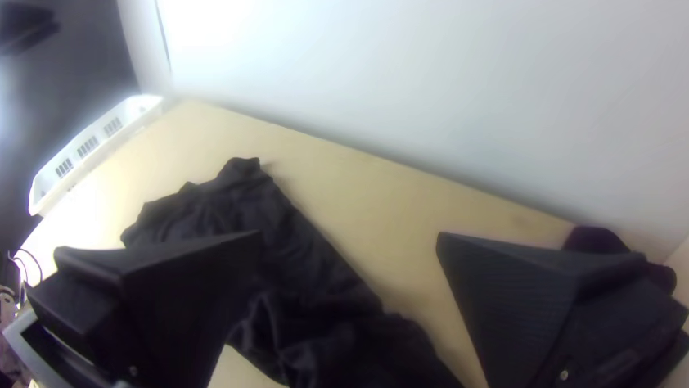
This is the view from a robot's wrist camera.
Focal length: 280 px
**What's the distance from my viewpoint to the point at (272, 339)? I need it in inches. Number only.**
11.0

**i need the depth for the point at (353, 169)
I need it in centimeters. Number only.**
49.4

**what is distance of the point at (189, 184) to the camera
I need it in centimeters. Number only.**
46.2

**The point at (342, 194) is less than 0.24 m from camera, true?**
No

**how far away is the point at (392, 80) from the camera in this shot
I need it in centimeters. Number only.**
51.4

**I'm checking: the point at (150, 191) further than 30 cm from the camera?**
Yes

